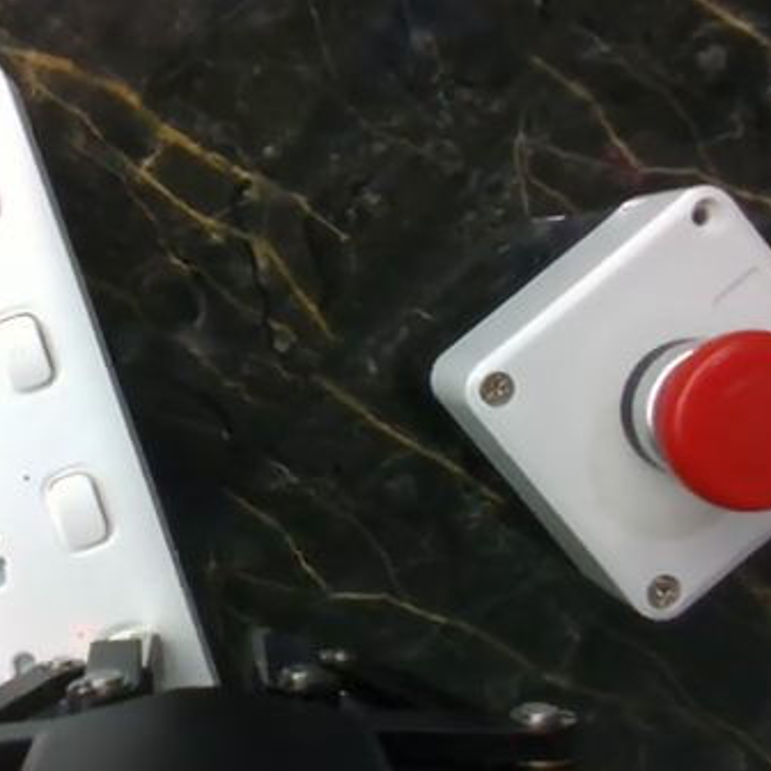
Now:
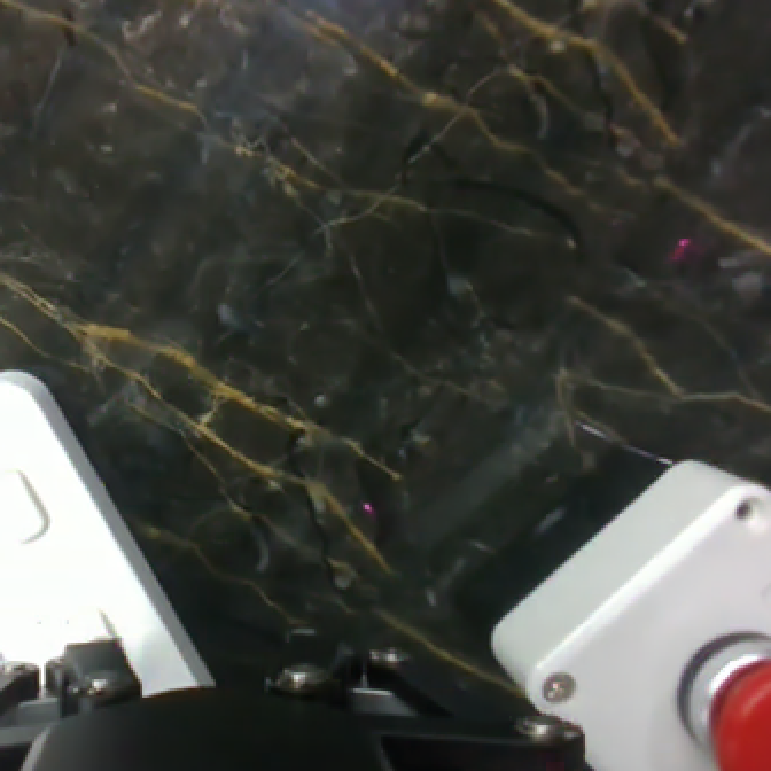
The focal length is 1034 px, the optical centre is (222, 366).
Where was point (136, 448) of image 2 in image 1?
[74, 189]
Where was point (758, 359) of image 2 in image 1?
[719, 135]
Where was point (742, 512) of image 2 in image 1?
[698, 217]
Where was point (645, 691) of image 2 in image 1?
[587, 402]
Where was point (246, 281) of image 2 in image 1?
[197, 16]
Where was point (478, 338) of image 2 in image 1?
[436, 95]
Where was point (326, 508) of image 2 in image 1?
[270, 266]
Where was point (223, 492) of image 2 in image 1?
[163, 242]
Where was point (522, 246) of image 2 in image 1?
[486, 0]
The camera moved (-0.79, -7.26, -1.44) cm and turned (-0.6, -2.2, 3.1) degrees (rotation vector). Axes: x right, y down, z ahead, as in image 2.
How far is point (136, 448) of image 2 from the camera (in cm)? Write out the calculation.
Match in image 1: (74, 189)
Lens distortion: small
Corrected for the turn = (74, 189) rotated by (0.6, 2.2, -3.1) degrees = (104, 186)
Parallax in y = 186 − 448 = -262 px
Pixels from centre = 186 − 366 = -180 px
Depth = (focal length × move down − pixels from centre × move ahead) / parallax = (1034 × (-7.26) − (-180) × (-1.44)) / (-262) = (-7506.84 − 259.2) / (-262) = -7766.04 / (-262) = 29.6 cm
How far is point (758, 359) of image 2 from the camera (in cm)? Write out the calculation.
Match in image 1: (719, 135)
Lens distortion: small
Corrected for the turn = (719, 135) rotated by (0.6, 2.2, -3.1) degrees = (756, 91)
Parallax in y = 91 − 359 = -268 px
Pixels from centre = 91 − 366 = -275 px
Depth = (focal length × move down − pixels from centre × move ahead) / parallax = (1034 × (-7.26) − (-275) × (-1.44)) / (-268) = (-7506.84 − 396) / (-268) = -7902.84 / (-268) = 29.5 cm
